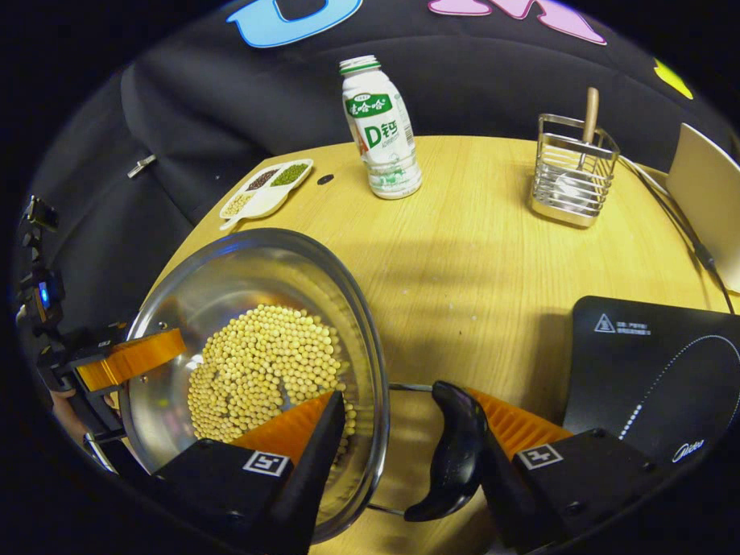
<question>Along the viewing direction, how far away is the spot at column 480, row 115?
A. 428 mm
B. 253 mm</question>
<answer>A</answer>
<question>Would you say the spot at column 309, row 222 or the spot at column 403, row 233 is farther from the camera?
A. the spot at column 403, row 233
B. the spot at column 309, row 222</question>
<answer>B</answer>
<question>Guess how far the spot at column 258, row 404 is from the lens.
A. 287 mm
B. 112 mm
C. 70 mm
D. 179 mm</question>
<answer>D</answer>
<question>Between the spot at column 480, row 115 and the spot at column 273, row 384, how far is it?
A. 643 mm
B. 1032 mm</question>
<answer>A</answer>
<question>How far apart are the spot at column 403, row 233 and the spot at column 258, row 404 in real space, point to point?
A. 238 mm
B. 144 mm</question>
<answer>A</answer>
